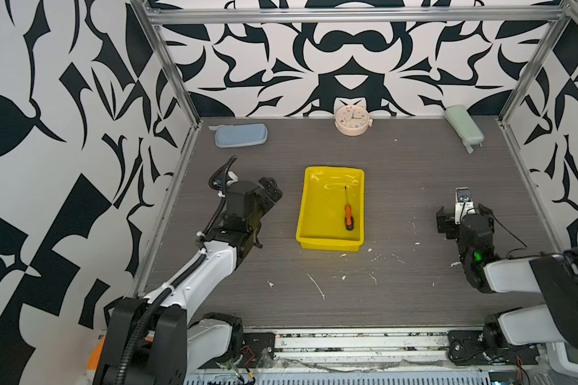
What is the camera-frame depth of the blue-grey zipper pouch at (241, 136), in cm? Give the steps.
Opposite edges: (214, 136), (268, 135)
Physical size ≈ 19.0 cm
Size in the image = sqrt((268 - 214)^2 + (136 - 135)^2) = 54 px
Focal length ≈ 330 px
Distance = focal length * physical size / size in the image = 330 * 19.0 / 54 = 116.1 cm
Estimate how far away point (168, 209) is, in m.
1.049
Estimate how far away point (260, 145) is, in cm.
113.8
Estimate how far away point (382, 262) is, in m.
0.892
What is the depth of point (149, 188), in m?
0.972
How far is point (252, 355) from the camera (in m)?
0.719
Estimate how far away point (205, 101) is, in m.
1.217
